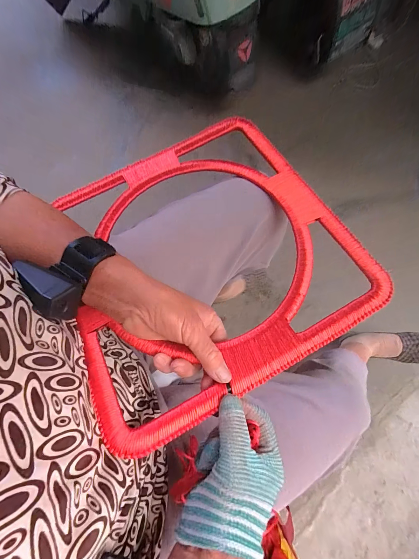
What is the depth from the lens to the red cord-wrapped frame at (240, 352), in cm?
30.9
